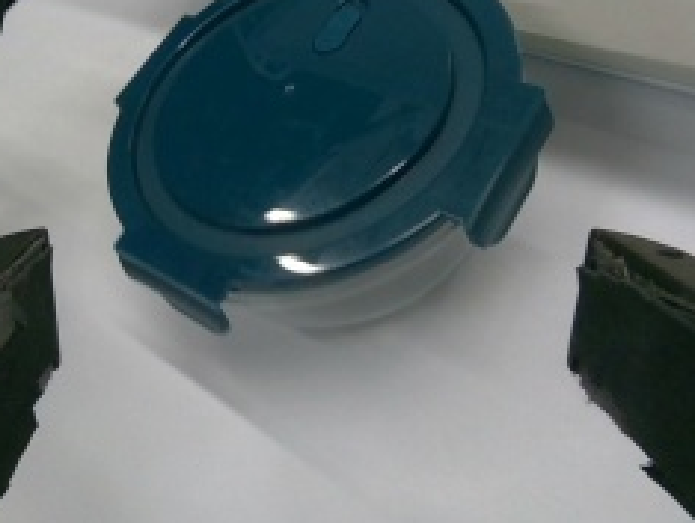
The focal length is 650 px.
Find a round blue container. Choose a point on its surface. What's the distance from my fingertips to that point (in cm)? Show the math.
Where the fingertips would meet: pixel (308, 263), depth ≈ 11.2 cm
Round blue container: pixel (319, 153), depth ≈ 20.2 cm
Ahead = object depth - fingertip depth = 20.2 - 11.2 = 9.0 cm
Right of the fingertips ≈ 1.1 cm
Down from the fingertips ≈ -2.9 cm
Total distance = sqrt(ahead^2 + right^2 + down^2) = sqrt(9.0^2 + 1.1^2 + (-2.9)^2) = 9.5 cm
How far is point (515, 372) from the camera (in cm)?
21.3
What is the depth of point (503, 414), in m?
0.207
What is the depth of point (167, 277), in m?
0.201
